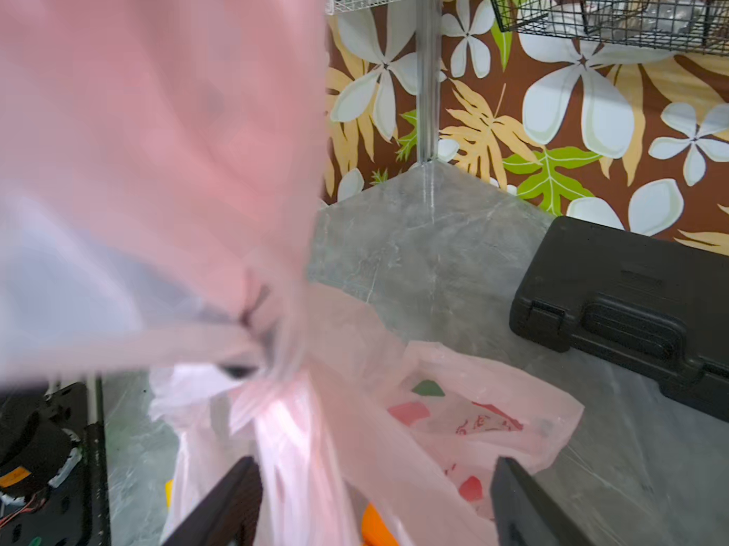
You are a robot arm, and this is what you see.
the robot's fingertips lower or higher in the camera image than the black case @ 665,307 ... lower
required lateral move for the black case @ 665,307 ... right
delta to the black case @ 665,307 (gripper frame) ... 30.7 cm to the right, 10.8 cm down, 26.2 cm forward
